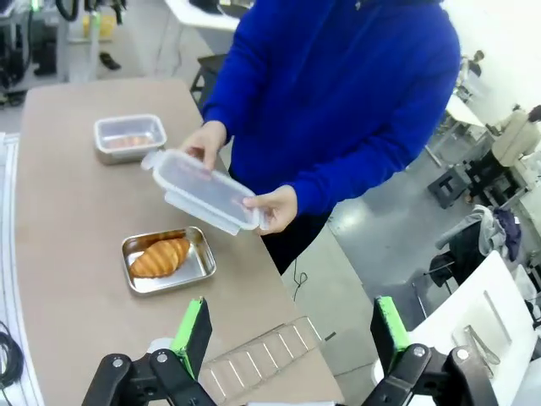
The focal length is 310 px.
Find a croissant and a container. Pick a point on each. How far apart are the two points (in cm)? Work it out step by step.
Croissant: at (161, 260), depth: about 60.8 cm
Container: at (122, 139), depth: about 76.1 cm
Gap in the image plane: about 34.7 cm
Depth gap = 76.1 - 60.8 = 15.3 cm
Total distance = sqrt(gap in the image plane^2 + depth gap^2) = sqrt(34.7^2 + 15.3^2) = 37.9 cm
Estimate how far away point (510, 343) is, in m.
0.924
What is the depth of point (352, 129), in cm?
60.7
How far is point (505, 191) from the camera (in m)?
3.899
